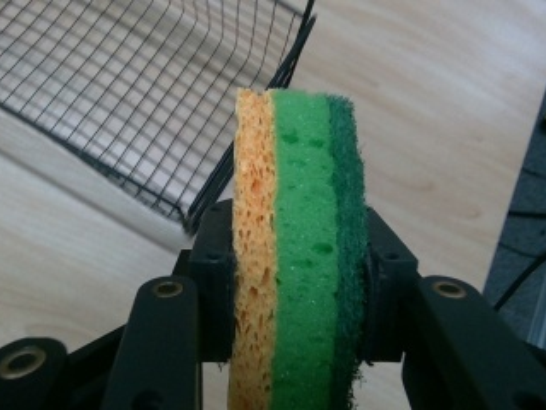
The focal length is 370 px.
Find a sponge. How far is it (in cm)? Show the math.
Position in the image: (299, 209)
Endpoints: (234, 248), (363, 251)
Span in pixels = √((363 - 234)² + (251 - 248)²) = 129 px
Actual span ≈ 2.7 cm
Distance = focal length × actual span / span in pixels = 370 × 2.7 / 129 = 7.7 cm
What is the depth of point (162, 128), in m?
0.271
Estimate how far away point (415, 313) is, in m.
0.069
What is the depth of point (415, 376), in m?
0.069
